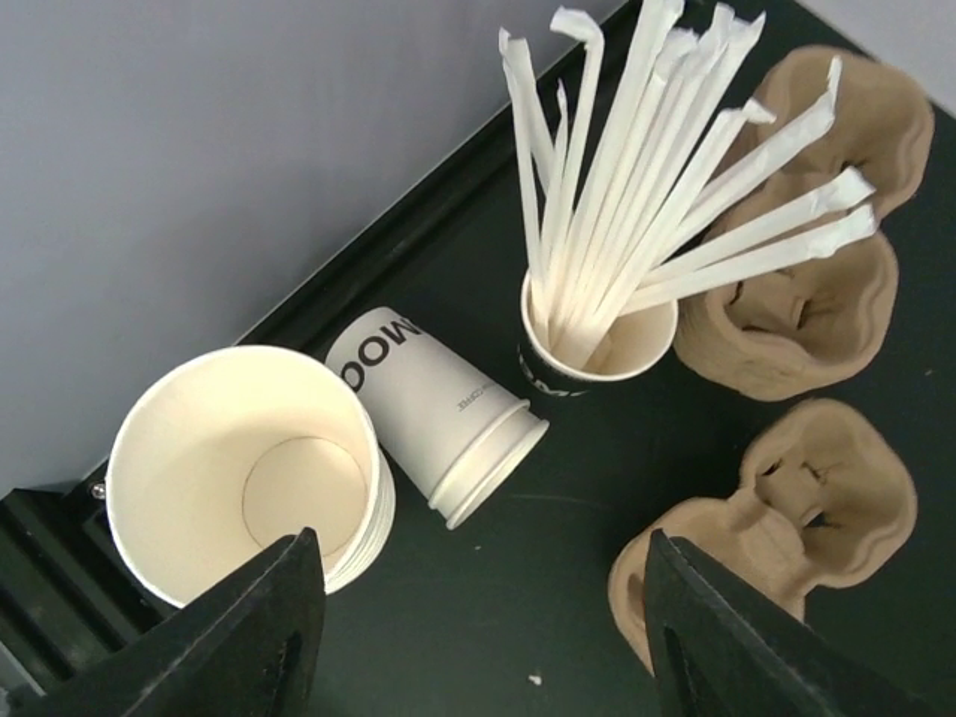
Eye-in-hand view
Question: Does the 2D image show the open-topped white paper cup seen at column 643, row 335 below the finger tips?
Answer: no

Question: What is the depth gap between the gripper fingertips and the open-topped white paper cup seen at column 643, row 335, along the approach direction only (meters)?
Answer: 0.248 m

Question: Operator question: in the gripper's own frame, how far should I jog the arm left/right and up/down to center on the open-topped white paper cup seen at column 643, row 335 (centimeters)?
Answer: 9.2 cm to the right / 6.3 cm down

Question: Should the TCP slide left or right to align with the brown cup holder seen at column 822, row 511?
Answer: right

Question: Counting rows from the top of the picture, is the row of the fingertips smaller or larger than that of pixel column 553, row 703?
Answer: smaller

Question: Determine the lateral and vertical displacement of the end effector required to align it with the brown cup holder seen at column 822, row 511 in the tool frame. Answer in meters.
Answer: 0.236 m to the right / 0.198 m down

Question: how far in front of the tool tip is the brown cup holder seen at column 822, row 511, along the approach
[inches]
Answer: 10.0 in

